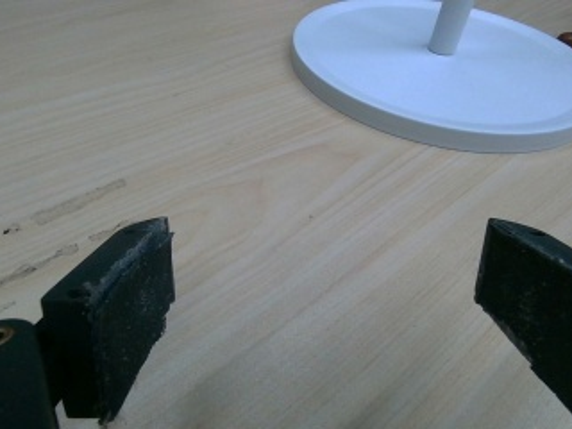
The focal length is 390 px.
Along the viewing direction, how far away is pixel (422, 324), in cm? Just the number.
14
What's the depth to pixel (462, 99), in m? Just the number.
0.23
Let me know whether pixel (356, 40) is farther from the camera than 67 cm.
No.
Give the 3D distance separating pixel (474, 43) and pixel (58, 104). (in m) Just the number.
0.28
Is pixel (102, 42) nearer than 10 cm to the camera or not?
No.
